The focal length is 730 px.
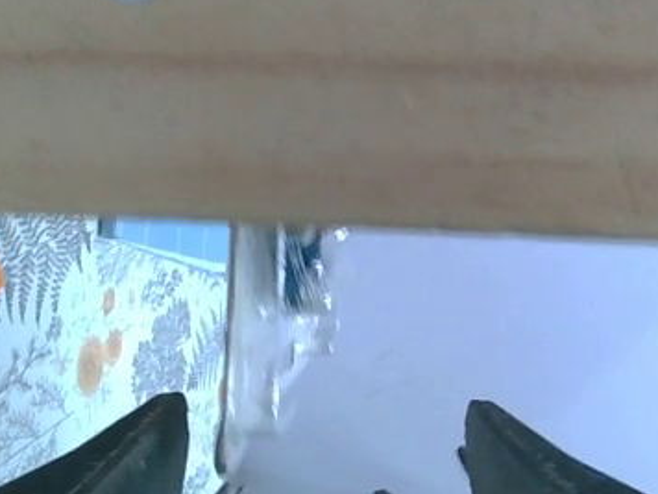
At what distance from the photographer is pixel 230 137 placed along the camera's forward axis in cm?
10.3

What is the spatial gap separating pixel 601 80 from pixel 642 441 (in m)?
0.907

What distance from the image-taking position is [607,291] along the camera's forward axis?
877mm

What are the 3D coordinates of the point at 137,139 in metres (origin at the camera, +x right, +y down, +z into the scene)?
(-0.027, -0.015, 0.105)

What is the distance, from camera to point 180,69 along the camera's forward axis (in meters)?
0.103

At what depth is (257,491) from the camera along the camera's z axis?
97.1cm

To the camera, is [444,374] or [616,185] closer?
[616,185]

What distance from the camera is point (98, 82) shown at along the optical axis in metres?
0.105

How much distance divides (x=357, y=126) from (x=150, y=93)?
30mm

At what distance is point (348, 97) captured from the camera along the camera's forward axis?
10.0 centimetres

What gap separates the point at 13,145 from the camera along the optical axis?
4.25 inches

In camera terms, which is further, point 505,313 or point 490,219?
point 505,313

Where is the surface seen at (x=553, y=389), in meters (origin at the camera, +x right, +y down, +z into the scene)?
(0.283, 0.179, 0.897)

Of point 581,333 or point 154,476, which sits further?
point 581,333

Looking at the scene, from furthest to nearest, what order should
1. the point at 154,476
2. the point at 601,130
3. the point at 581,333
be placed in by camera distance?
the point at 581,333, the point at 154,476, the point at 601,130

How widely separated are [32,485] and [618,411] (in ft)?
2.975

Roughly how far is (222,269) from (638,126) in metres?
0.785

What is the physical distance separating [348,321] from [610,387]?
0.338 m

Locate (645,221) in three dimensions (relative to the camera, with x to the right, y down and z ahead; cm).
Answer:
(4.2, -0.3, 9.6)

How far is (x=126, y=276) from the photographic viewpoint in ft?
1.967

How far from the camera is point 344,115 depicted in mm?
100

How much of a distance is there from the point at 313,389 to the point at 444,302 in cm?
20.5

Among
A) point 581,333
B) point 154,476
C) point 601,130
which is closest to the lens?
point 601,130
